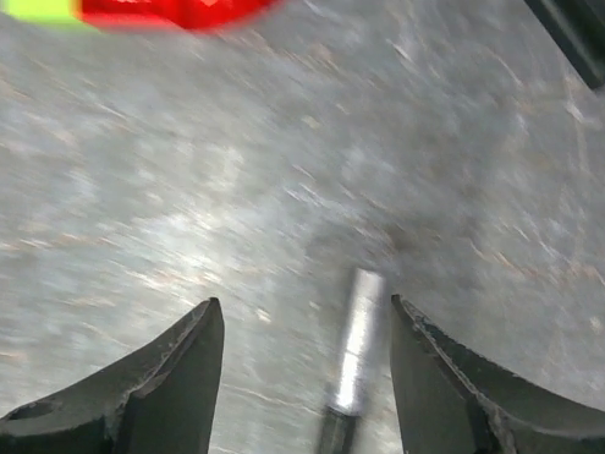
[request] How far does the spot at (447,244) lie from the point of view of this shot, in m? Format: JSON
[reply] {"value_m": 0.182}
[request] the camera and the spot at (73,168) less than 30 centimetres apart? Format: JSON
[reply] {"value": true}
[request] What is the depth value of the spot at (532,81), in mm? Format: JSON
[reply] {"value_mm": 168}
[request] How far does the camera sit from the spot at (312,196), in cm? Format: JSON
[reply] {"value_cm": 18.8}
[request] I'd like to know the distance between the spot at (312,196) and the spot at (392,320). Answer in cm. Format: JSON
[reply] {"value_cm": 6.5}
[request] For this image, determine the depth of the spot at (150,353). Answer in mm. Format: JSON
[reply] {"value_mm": 102}
